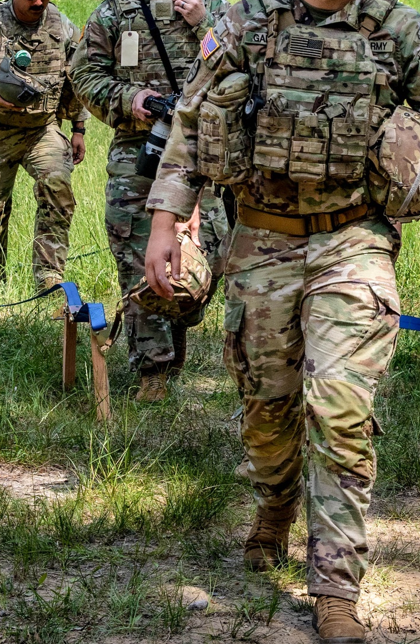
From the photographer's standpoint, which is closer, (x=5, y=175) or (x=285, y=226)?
(x=285, y=226)

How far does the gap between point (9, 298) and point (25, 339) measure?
168cm

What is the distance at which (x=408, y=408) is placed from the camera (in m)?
9.79

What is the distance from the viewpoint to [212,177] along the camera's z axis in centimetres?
637

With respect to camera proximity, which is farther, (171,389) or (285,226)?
(171,389)

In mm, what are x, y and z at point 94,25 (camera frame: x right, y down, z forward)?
(-579, -1480, 10611)

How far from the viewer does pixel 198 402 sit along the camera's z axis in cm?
1037

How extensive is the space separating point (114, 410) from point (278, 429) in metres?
3.04

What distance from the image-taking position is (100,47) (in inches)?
421

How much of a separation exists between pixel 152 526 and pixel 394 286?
5.72 ft

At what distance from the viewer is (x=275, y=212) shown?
6.46 meters

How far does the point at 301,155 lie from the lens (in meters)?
6.12

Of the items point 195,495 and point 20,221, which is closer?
point 195,495

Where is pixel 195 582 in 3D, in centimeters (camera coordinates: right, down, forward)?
(-5, 83, 681)

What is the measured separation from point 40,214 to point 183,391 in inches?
144

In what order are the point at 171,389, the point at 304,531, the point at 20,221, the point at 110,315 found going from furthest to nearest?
1. the point at 20,221
2. the point at 110,315
3. the point at 171,389
4. the point at 304,531

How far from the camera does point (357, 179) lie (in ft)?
20.4

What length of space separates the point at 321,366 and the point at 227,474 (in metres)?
2.50

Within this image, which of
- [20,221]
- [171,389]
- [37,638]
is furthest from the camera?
[20,221]

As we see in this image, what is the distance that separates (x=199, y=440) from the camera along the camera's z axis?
9109mm

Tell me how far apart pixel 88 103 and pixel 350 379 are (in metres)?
5.08

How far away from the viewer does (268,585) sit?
6794 millimetres

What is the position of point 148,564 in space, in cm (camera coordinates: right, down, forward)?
(-21, 81, 710)
